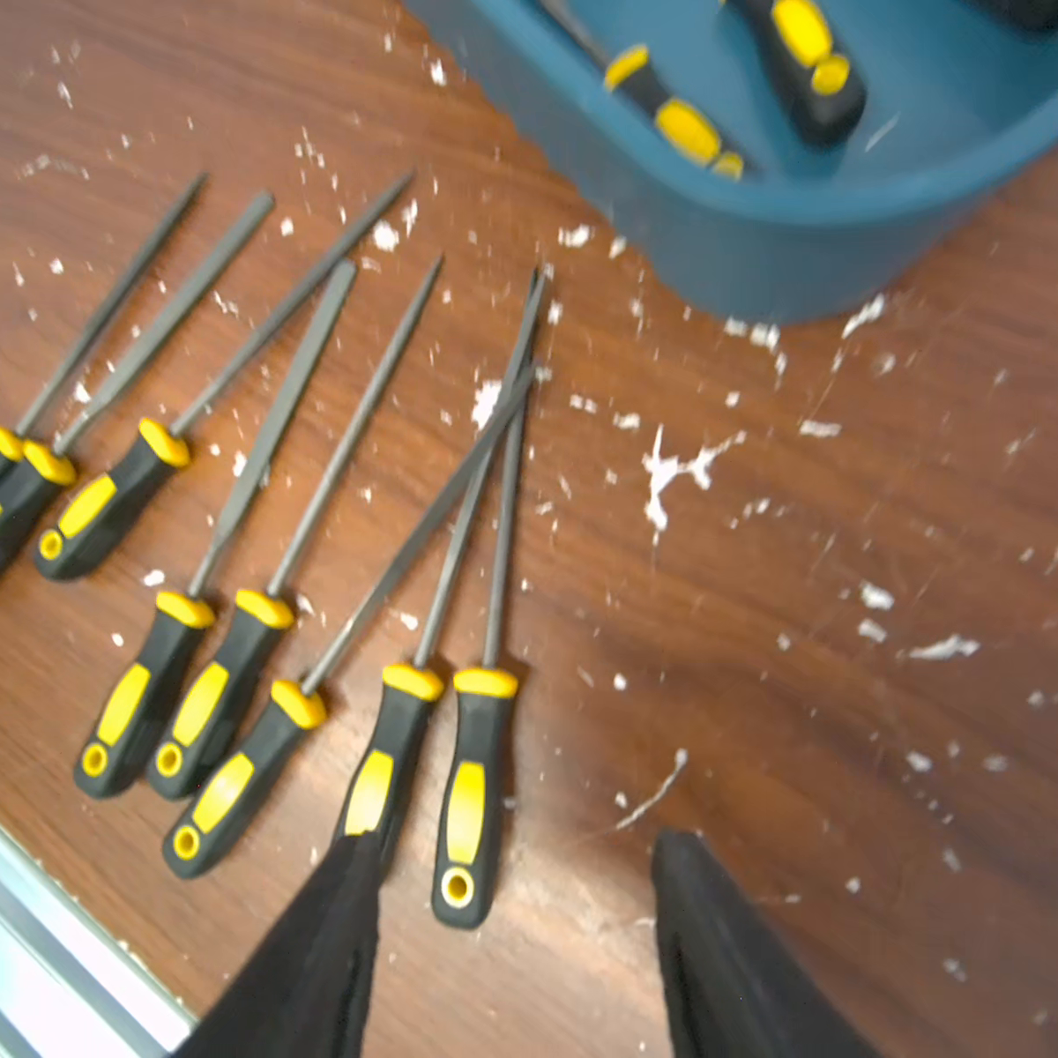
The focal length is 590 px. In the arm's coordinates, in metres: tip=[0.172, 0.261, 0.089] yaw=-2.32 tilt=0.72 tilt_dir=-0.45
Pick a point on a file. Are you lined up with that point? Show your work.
File: at (468, 797)
Going straight down, the gripper lands at: (565, 789)
Offset right in the picture: about -0.024 m
Offset up in the picture: about -0.001 m
Picture right, in the arm's axes = (cos(yaw), sin(yaw)) = (cos(-2.32), sin(-2.32)) = (-0.681, -0.732)
Picture up, in the arm's axes = (-sin(yaw), cos(yaw)) = (0.732, -0.681)
Move = offset right * picture right + offset up * picture up = -0.024 * (-0.681, -0.732) + (-0.001) * (0.732, -0.681) = (0.016, 0.018) m
Goal = tip + move = (0.172, 0.261) + (0.016, 0.018) = (0.188, 0.279) m
Distance to move = sqrt(0.016^2 + 0.018^2) = 0.024 m
Lined up (within 0.02 m)? 0.024 >= 0.02, so no
